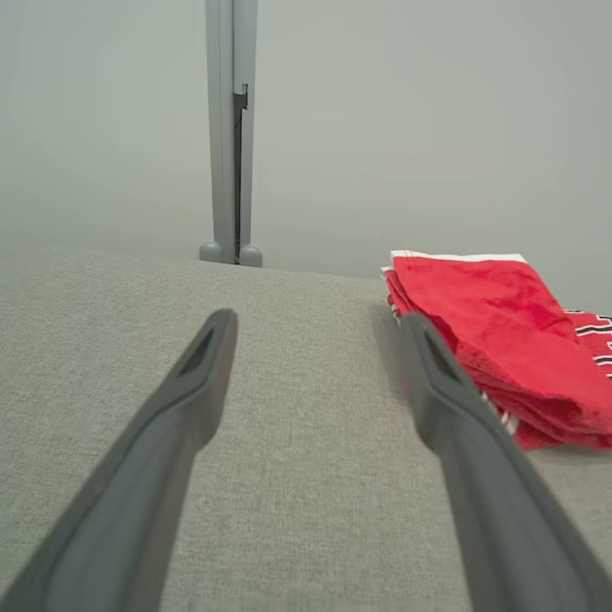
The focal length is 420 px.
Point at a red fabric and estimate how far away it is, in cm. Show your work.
Pixel: (485, 300)
Opposite edges: (437, 258), (609, 447)
Apparent size = sqrt((609 - 437)^2 + (447 - 258)^2) = 256 px
Real size: about 18.2 cm
Depth = focal length * real size / apparent size = 420 * 18.2 / 256 = 29.9 cm
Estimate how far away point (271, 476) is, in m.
0.23
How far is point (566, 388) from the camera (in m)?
0.25
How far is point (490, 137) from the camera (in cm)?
61.5
